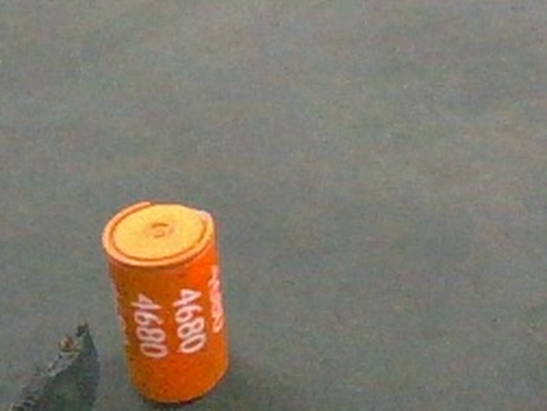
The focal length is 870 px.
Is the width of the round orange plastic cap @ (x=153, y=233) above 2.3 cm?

yes

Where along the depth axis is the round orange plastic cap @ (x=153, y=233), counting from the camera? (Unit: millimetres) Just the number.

361

